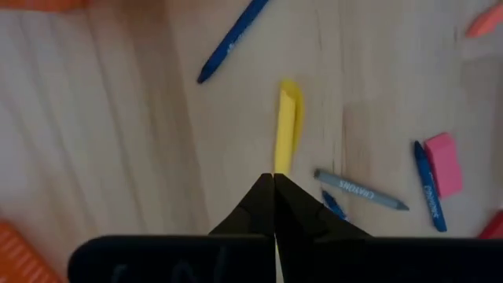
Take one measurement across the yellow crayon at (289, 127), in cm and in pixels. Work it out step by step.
Actual size ≈ 1.8 cm
Endpoints: (277, 126), (301, 128)
Size in the image = √((301 - 277)² + (128 - 126)²) = 24 px
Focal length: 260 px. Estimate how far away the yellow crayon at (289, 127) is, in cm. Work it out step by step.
Distance from the camera = focal length × actual size / size in the image = 260 × 1.8 / 24 = 19.5 cm
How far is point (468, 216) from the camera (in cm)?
22.0
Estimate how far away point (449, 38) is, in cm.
18.0
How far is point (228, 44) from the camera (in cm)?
16.3
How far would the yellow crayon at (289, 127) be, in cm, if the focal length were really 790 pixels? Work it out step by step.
Distance from the camera = focal length × actual size / size in the image = 790 × 1.8 / 24 = 59.2 cm
